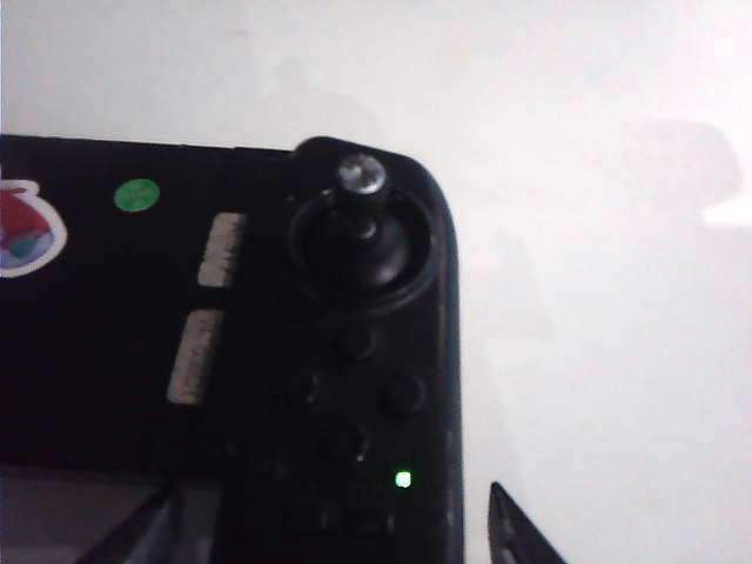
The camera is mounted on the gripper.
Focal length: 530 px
**Question:** how much do we shift the wrist sideways to center the fingers on the green light at (x=403, y=478)
**Answer:** 0.012m to the right

**Question:** how much do we shift the wrist sideways to center the fingers on the remote control
**Answer:** 0.018m to the left

**Question:** how much do we shift the wrist sideways to center the fingers on the red cartoon sticker
**Answer:** 0.068m to the left

**Question:** How far is it, along the gripper's heading, from the fingertips to the remote control?
**Answer:** approx. 0.018m

**Question:** Report the green light at (x=403, y=478)'s offset above or below the gripper's aim line in the end effector's frame.
**Answer:** 0.013m up

